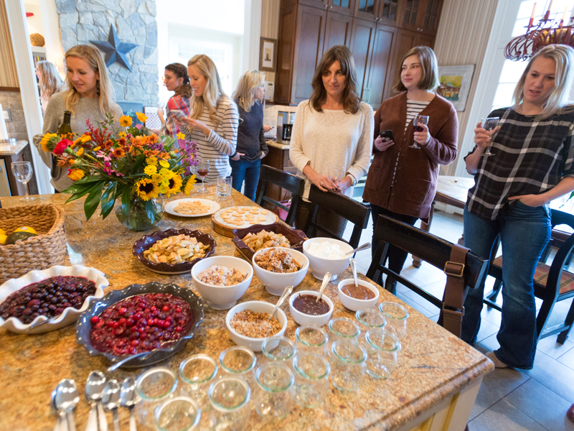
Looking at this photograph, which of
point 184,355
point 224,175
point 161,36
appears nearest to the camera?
point 184,355

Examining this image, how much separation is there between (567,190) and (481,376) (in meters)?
1.12

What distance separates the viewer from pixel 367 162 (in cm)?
190

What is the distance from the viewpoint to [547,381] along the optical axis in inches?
69.2

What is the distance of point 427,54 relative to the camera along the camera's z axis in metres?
1.76

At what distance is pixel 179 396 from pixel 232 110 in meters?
2.07

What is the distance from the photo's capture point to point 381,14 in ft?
13.6

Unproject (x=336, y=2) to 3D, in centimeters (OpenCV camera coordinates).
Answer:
(60, -261, 383)

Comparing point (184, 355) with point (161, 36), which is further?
point (161, 36)

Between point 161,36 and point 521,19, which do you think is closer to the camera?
point 521,19

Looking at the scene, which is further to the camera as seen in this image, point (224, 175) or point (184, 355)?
point (224, 175)

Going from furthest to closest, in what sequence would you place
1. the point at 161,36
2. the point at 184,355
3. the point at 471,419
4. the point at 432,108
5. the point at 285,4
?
the point at 161,36 > the point at 285,4 > the point at 432,108 > the point at 471,419 > the point at 184,355

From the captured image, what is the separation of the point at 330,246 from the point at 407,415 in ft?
1.88

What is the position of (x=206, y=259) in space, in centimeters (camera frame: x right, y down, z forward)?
(-25, 14, 95)

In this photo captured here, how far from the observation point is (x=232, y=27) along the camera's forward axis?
20.2ft

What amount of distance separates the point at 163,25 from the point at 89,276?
6.19 metres

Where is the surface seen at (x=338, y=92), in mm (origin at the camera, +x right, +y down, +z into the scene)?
(296, -713, 1808)

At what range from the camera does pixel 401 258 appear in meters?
1.86

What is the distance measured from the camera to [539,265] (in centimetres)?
203

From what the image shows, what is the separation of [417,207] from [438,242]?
896 millimetres

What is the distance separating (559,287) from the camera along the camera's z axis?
1735 millimetres

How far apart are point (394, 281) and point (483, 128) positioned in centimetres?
94

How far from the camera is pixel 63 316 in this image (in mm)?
722
